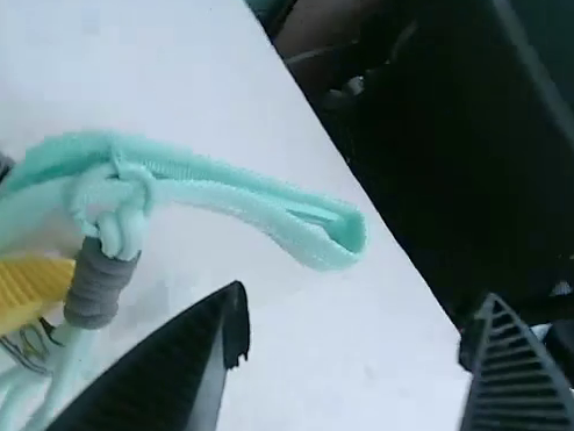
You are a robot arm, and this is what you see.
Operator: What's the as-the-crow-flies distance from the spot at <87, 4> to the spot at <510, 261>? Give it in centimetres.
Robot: 58.4
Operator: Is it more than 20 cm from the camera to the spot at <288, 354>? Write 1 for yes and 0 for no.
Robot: 1
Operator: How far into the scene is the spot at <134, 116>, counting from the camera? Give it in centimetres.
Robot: 44.5
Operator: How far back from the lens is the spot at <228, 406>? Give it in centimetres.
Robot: 35.0
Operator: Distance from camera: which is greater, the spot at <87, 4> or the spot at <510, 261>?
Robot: spot at <510, 261>
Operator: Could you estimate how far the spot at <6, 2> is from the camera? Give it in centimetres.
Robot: 43.8
